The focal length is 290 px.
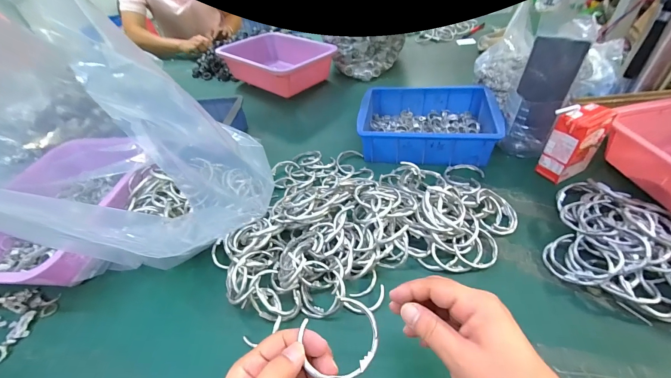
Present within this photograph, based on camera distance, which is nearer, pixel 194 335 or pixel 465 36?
pixel 194 335

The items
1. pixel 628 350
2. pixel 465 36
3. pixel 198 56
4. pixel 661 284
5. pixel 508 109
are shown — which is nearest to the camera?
pixel 628 350

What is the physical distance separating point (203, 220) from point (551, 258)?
1.579ft

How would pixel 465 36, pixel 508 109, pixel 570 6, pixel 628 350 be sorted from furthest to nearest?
pixel 570 6
pixel 465 36
pixel 508 109
pixel 628 350

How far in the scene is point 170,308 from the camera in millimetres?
387

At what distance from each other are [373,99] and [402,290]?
473mm

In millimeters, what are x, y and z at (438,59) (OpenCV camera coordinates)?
(318, -402, 893)

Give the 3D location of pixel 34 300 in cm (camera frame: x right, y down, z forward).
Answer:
(-42.4, 15.7, 40.7)

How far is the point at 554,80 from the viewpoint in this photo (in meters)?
0.45

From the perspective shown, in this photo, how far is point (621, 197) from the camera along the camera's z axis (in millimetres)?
390

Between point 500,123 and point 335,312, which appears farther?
point 500,123

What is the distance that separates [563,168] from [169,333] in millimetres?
603

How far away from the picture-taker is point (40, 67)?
1.932 ft

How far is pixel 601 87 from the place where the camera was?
557 mm

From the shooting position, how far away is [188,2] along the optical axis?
3.645 ft

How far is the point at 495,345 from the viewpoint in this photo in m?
0.19

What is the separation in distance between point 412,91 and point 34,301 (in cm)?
71.4

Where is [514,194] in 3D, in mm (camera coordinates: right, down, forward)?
(281, 9, 453)

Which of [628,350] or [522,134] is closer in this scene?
[628,350]

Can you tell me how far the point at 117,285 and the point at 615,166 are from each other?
2.585 feet

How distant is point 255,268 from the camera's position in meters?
0.40

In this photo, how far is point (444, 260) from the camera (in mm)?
395

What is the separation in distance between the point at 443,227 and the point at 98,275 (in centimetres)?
49.5
